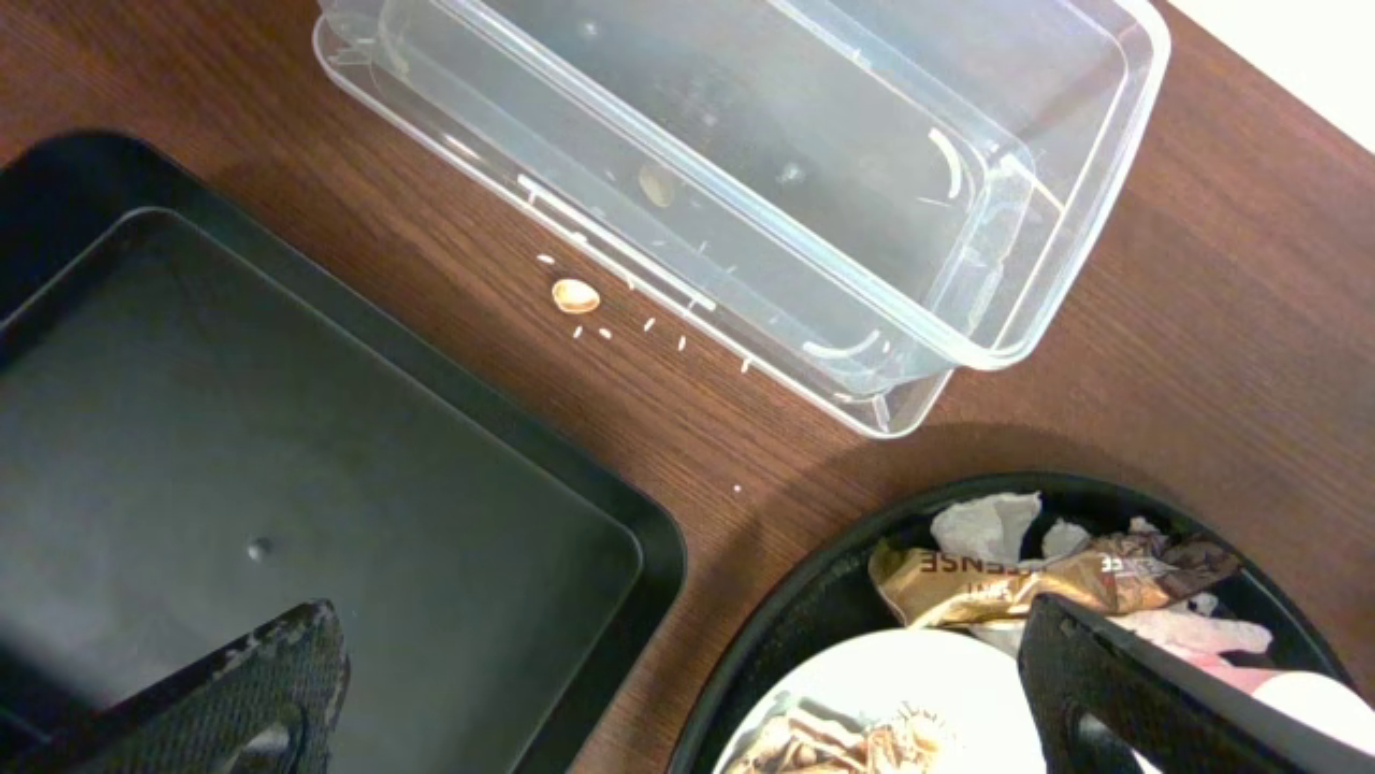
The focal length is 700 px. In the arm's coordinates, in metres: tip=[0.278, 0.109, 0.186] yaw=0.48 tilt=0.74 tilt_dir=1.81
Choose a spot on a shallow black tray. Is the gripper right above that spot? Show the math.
Shallow black tray: at (823, 609)
Where the gripper would land: (583, 593)
Gap right in the image ≈ 0.101 m
Gap up in the image ≈ -0.007 m
Image right, in the arm's axes = (cos(yaw), sin(yaw)) = (cos(0.48), sin(0.48)) = (0.887, 0.462)
Image up, in the arm's axes = (-sin(yaw), cos(yaw)) = (-0.462, 0.887)
Move = gap right * image right + gap up * image up = 0.101 * (0.887, 0.462) + (-0.007) * (-0.462, 0.887) = (0.093, 0.040) m
Goal = tip + move = (0.278, 0.109) + (0.093, 0.040) = (0.371, 0.149) m
Length of the move = sqrt(0.093^2 + 0.040^2) = 0.101 m
Lined up (within 0.02 m)? 0.101 >= 0.02, so no
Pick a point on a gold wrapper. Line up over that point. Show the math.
Gold wrapper: at (1133, 572)
Where the gripper would land: (583, 593)
Gap right in the image ≈ 0.220 m
Gap up in the image ≈ 0.008 m
Image right, in the arm's axes = (cos(yaw), sin(yaw)) = (cos(0.48), sin(0.48)) = (0.887, 0.462)
Image up, in the arm's axes = (-sin(yaw), cos(yaw)) = (-0.462, 0.887)
Move = gap right * image right + gap up * image up = 0.220 * (0.887, 0.462) + 0.008 * (-0.462, 0.887) = (0.191, 0.109) m
Goal = tip + move = (0.278, 0.109) + (0.191, 0.109) = (0.469, 0.218) m
Length of the move = sqrt(0.191^2 + 0.109^2) = 0.220 m
Lined up already (within 0.02 m)? 0.220 >= 0.02, so no
